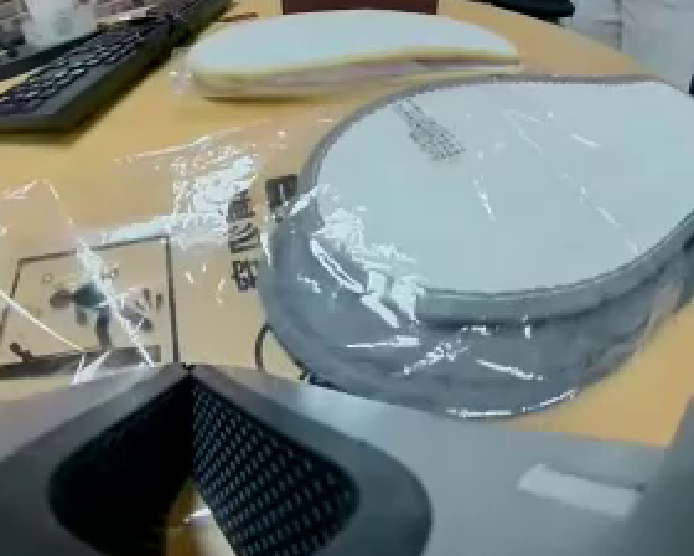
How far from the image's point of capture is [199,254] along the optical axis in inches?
5.79

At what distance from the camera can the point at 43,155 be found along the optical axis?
0.18 meters

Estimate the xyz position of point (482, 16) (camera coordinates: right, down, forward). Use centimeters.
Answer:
(19.6, -30.7, 42.4)

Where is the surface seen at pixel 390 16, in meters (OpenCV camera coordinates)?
(0.054, -0.216, 0.286)

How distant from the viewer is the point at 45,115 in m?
0.17

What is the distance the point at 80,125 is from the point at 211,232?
16.6 centimetres

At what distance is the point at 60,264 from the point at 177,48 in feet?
0.97

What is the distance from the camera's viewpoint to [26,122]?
0.18m

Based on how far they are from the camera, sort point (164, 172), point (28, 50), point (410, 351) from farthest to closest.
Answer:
1. point (28, 50)
2. point (164, 172)
3. point (410, 351)

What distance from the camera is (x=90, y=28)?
34.7 centimetres

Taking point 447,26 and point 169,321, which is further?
point 447,26

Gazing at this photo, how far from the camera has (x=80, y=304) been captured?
0.402ft

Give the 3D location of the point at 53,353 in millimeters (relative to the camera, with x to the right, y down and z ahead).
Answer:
(-100, 33, 108)

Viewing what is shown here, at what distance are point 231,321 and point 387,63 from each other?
8.60 inches

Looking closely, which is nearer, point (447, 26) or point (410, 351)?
point (410, 351)

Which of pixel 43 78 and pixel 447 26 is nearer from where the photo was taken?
pixel 43 78

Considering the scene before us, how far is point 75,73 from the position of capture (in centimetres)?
20.9

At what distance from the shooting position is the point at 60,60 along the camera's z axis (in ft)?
0.81

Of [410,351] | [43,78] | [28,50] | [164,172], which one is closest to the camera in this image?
[410,351]

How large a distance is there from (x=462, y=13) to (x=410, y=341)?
479 mm

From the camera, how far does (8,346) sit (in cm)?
10.4

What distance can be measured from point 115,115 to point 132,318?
0.616 feet

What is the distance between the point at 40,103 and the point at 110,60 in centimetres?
7.6
